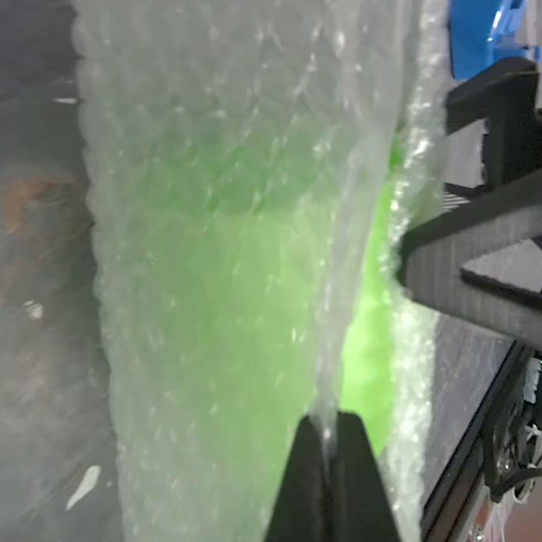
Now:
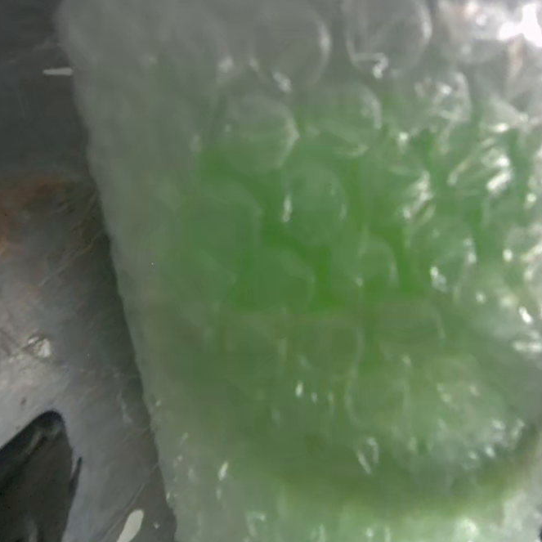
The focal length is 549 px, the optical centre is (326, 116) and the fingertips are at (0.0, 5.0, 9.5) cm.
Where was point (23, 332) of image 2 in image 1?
[23, 294]
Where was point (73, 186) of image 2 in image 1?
[68, 186]
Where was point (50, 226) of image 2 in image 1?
[49, 213]
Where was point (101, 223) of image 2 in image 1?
[85, 218]
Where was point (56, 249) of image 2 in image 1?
[52, 232]
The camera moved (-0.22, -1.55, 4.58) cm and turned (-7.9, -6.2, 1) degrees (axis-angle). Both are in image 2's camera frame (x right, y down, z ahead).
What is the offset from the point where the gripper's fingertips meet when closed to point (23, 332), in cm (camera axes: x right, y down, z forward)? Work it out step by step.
In image 1: (23, 294)
Lens distortion: small
Without the rotation = (23, 294) rotated by (7.9, 6.2, -1) degrees = (107, 211)
Shift in y = 211 - 332 = -121 px
Pixels from centre = 211 - 116 = 95 px
Depth = (focal length × move down - pixels from centre × move ahead) / shift = (549 × (-1.55) - 95 × 4.58) / (-121) = (-850.95 - 435.1) / (-121) = -1286.05 / (-121) = 10.6 cm
Right of the camera ≈ -5.8 cm
Down from the camera ≈ 3.9 cm
From the fingertips = (right, down, depth) - fingertips = (-5.8, 3.9, 10.6) - (0.0, 5.0, 9.5) = (-5.8, -1.1, 1.1) cm
Between the fingers? no
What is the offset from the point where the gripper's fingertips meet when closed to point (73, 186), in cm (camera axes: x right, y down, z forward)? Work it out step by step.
In image 1: (68, 186)
Lens distortion: small
Without the rotation = (68, 186) rotated by (7.9, 6.2, -1) degrees = (140, 112)
Shift in y = 112 - 186 = -74 px
Pixels from centre = 112 - 116 = -4 px
Depth = (focal length × move down - pixels from centre × move ahead) / shift = (549 × (-1.55) - (-4) × 4.58) / (-74) = (-850.95 - (-18.32)) / (-74) = -832.63 / (-74) = 11.3 cm
Right of the camera = (x - centre x) × depth / focal length = (73 - 326) × 11.3 / 549 = -5.2 cm
Down from the camera = (y - centre y) × depth / focal length = (186 - 116) × 11.3 / 549 = 1.4 cm
From the fingertips = (right, down, depth) - fingertips = (-5.2, 1.4, 11.3) - (0.0, 5.0, 9.5) = (-5.2, -3.6, 1.8) cm
Between the fingers? no
